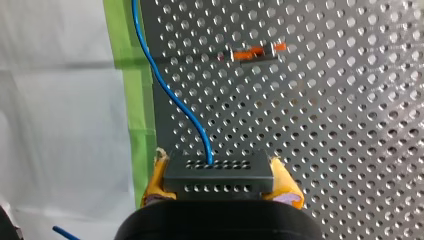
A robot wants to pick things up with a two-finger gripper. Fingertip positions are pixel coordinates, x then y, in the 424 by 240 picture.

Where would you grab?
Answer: [[256, 38], [263, 69]]

